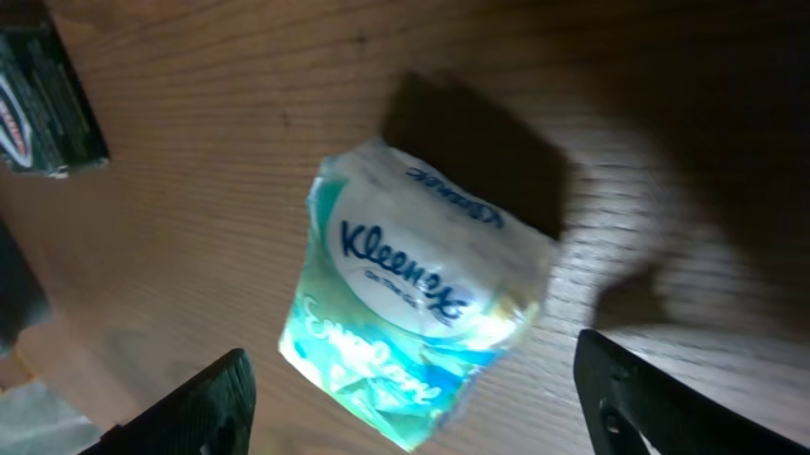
Taken left-right from the claw, the small green Zam-Buk box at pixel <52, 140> is located 6.1 inches left.
In the end effector frame, the vertical misalignment between the approach axis and the packet at pixel <420, 292> is 1.0 inches up.
The fingertips would draw level with the small green Zam-Buk box after a forward move of 4.2 inches.
